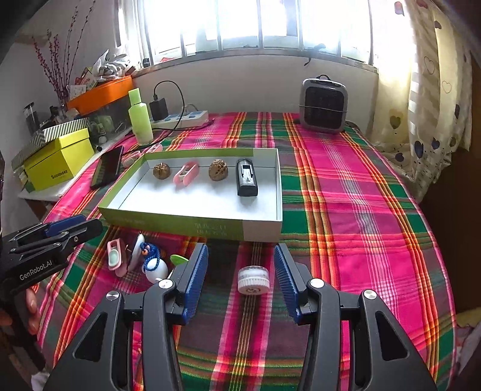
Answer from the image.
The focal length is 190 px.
How far does the small heater seen at x=323, y=106 lie from the point of view of this shot? (Unit: cm) Roughly is fine. Reply in plain English. -> Depth: 36cm.
What distance is the white cap seen at x=252, y=278 from the camera at? (Unit: cm) Roughly is fine. Reply in plain English. -> Looks like 14cm.
would the white cap seen at x=252, y=278 be more than 1.5cm across
True or false? -> true
Any idea how far the white cap seen at x=252, y=278 is from the small heater seen at x=323, y=106? (Unit: cm) Roughly is fine. Reply in plain English. -> My estimate is 40cm.
